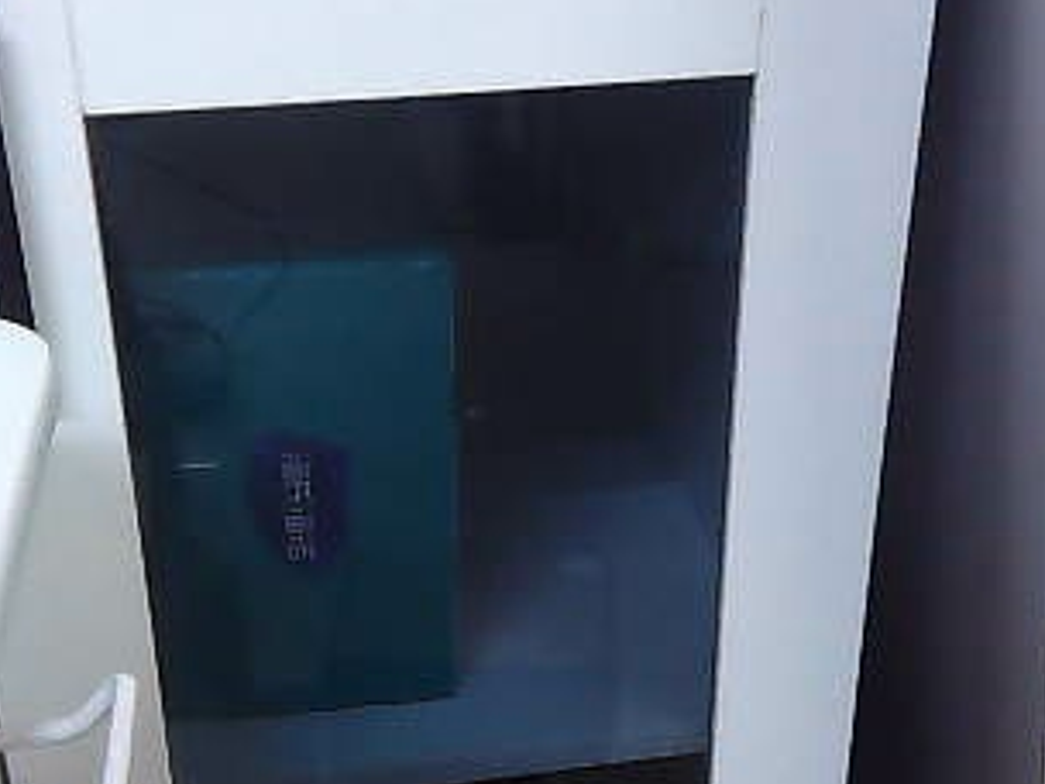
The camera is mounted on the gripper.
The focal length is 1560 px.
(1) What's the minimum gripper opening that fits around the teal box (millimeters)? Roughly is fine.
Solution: 134
